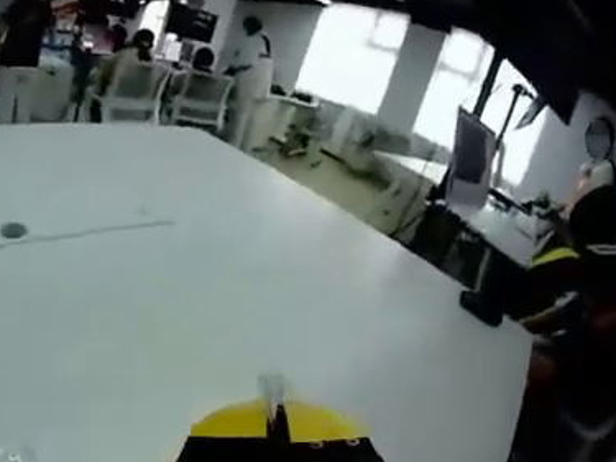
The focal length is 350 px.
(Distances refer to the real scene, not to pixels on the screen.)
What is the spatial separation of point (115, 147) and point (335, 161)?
4625mm

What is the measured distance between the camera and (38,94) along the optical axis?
199.3cm

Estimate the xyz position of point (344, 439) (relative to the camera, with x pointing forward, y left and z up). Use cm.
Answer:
(7.4, -1.0, -5.1)

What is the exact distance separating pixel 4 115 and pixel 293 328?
2836 mm

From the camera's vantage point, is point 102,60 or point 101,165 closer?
point 101,165

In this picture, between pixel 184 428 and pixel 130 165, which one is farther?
pixel 130 165

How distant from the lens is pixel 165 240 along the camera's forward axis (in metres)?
0.463

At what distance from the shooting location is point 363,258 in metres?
0.642

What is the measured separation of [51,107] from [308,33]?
14.928 feet

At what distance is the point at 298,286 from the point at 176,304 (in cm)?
17.9

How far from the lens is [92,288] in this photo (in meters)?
0.324

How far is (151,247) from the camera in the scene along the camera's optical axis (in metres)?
0.436

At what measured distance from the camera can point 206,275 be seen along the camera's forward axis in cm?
42.6

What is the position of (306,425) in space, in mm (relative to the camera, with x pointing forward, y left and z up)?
(81, 0, -50)

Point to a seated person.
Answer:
[598, 278]

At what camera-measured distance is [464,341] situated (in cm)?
49.5

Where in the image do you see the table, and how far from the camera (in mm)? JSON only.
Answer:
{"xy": [155, 304], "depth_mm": 344}

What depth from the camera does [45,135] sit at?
25.96 inches

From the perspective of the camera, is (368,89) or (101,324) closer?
(101,324)
